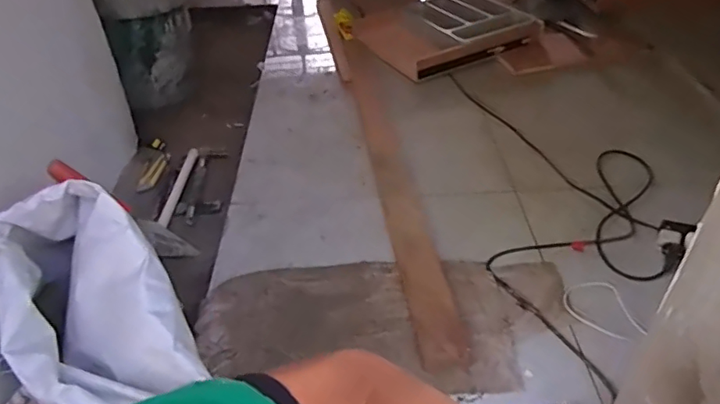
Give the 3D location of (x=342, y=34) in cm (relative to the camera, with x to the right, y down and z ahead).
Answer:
(-5.7, -54.1, 171.6)

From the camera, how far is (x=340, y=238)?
1004 millimetres

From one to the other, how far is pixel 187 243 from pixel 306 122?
44.5 centimetres

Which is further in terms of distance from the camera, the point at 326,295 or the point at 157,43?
the point at 157,43

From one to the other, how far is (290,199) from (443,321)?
0.425 metres

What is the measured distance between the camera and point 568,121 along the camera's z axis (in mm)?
1320

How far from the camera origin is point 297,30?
1.860 m

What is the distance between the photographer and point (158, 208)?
1.144 meters

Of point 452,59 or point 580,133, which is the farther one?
point 452,59

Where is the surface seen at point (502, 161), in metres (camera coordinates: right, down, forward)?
(0.317, -0.089, 1.182)

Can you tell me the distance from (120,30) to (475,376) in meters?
1.168

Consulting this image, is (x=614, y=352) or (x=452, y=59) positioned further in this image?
(x=452, y=59)

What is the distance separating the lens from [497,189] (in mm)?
1108

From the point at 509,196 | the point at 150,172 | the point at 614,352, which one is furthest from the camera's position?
the point at 150,172

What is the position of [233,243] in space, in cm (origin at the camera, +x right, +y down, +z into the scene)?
(-24.3, 8.0, 101.8)

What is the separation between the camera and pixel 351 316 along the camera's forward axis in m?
0.877

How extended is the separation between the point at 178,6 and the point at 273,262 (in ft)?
2.651

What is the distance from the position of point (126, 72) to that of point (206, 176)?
412 mm

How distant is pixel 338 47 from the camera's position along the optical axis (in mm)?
1626

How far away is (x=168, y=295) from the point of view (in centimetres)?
70.4

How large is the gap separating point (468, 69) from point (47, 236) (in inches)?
44.62

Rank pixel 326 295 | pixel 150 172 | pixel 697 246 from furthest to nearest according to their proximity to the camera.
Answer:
pixel 150 172 > pixel 326 295 > pixel 697 246

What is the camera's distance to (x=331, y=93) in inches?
58.99
